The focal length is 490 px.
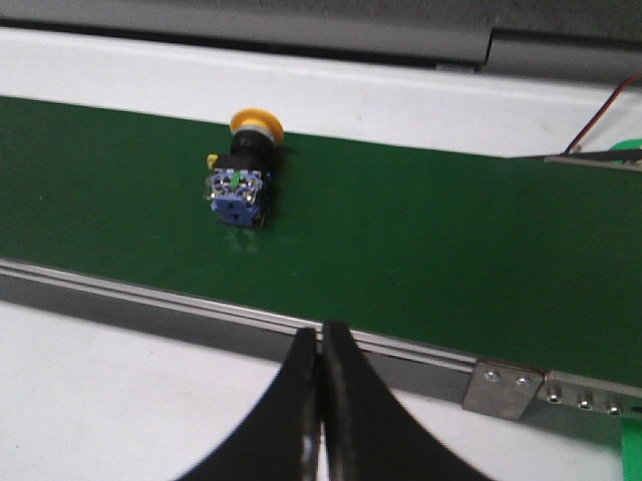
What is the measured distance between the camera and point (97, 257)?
0.32 meters

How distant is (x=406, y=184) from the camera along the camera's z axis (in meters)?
0.33

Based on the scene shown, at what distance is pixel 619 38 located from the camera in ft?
1.42

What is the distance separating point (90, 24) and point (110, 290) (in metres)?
0.42

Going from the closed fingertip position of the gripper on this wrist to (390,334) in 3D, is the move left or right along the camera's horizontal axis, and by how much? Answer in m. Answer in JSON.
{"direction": "right", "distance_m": 0.037}

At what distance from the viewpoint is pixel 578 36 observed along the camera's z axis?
45.1cm

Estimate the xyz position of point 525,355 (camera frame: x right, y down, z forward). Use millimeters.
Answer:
(107, 65, 257)

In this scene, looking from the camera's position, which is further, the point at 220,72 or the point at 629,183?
the point at 220,72

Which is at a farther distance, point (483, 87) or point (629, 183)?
point (483, 87)

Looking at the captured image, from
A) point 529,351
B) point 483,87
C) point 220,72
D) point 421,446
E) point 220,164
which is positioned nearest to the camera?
point 421,446

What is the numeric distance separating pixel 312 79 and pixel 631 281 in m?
0.35

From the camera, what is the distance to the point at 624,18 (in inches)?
16.22

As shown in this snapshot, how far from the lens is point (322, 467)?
8.7 centimetres

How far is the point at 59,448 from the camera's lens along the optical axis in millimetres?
313

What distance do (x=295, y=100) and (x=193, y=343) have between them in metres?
0.27

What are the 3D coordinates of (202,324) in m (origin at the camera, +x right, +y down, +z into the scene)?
(-0.078, 0.064, 0.332)

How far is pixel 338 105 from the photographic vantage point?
49.3 centimetres

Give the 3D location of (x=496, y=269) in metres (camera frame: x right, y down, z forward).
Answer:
(0.104, 0.024, 0.290)

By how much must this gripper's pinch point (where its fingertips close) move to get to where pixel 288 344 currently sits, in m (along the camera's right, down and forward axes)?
(-0.022, 0.044, 0.207)

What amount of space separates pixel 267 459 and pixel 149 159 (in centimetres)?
33.6

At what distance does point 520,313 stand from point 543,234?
0.06 metres

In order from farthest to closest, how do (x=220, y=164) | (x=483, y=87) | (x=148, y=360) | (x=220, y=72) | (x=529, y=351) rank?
(x=220, y=72) → (x=483, y=87) → (x=148, y=360) → (x=220, y=164) → (x=529, y=351)

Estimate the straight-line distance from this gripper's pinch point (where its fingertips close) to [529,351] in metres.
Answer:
0.18

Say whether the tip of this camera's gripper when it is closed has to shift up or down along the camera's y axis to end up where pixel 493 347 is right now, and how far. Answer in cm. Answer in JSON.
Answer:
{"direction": "down", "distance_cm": 3.0}

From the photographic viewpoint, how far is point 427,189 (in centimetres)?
33.0

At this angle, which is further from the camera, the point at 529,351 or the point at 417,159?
the point at 417,159

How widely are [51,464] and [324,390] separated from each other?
29.6 centimetres
